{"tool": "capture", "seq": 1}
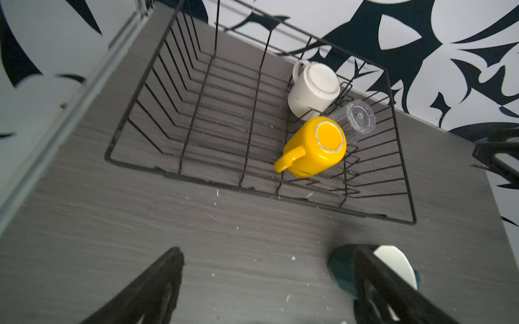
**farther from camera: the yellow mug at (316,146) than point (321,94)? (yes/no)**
No.

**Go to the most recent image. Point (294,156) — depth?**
27.6 cm.

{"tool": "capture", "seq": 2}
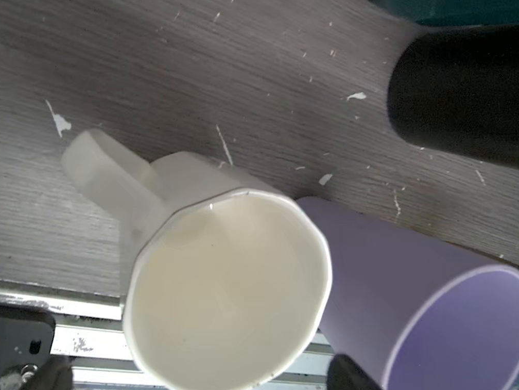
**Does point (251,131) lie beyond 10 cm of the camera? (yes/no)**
Yes.

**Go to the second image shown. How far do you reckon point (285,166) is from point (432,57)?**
~11.6 cm

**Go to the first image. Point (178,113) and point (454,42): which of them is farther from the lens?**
Point (454,42) sits farther back.

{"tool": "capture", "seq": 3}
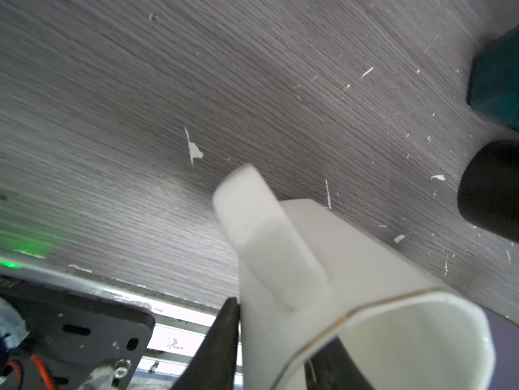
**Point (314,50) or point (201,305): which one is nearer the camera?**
Point (314,50), I think.

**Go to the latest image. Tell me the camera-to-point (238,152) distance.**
It's roughly 13.4 cm from the lens.

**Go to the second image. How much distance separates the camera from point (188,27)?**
I'd say 19.1 cm.

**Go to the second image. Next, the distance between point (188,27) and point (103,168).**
roughly 11.2 cm

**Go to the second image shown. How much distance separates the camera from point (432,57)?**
Close to 25.2 cm.

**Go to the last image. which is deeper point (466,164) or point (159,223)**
My answer is point (466,164).

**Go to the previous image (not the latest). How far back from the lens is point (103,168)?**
About 11.5 cm from the camera.

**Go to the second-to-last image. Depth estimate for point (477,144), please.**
24.0 cm.

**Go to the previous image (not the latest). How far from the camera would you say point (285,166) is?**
Its depth is about 25.1 cm.

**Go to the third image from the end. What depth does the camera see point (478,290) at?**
The depth is 43.5 cm.

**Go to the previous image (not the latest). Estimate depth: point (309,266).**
14.7 cm.

